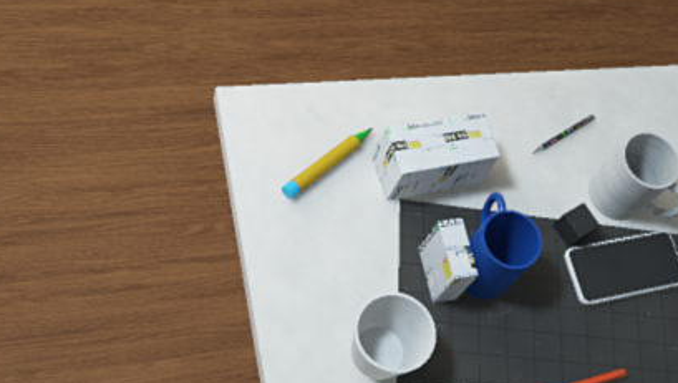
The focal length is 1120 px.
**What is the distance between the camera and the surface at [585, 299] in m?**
1.30 metres

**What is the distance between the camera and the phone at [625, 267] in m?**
1.33 metres

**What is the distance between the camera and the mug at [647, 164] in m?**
1.36 metres

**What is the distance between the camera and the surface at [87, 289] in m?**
2.13 metres

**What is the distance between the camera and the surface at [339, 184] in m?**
1.31 metres

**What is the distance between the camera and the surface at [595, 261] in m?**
1.33 metres

